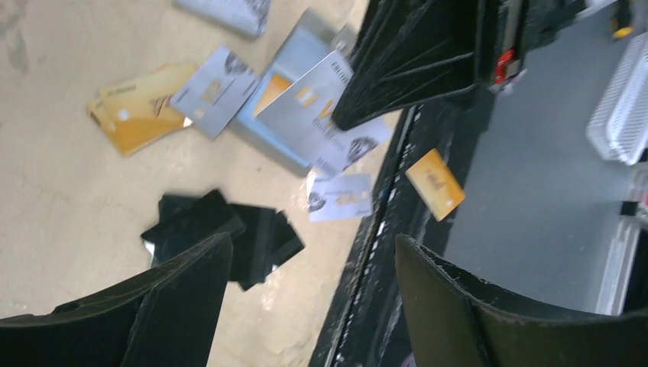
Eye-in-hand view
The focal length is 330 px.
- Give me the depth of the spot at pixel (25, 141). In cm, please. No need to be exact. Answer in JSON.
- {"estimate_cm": 28}
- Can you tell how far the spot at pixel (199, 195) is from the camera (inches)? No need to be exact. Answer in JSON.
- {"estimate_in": 13}
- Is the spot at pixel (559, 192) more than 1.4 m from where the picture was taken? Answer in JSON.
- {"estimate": false}
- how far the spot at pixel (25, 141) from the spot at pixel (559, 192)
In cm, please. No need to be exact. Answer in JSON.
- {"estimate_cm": 72}
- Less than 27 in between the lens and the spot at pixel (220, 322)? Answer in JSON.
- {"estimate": true}
